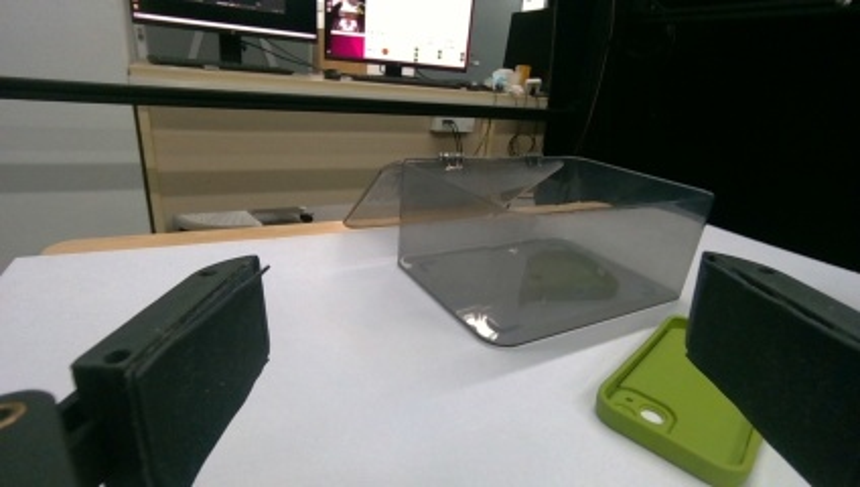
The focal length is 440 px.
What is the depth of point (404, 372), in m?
0.27
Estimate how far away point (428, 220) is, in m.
0.35
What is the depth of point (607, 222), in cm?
30.6
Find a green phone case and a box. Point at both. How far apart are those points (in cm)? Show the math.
Green phone case: at (664, 406), depth ≈ 26.0 cm
Box: at (548, 244), depth ≈ 28.5 cm
Offset in the image plane ≈ 11.5 cm
Depth offset = 28.5 - 26.0 = 2.5 cm
Total distance = √(offset in the image plane² + depth offset²) = √(11.5² + 2.5²) = 11.8 cm
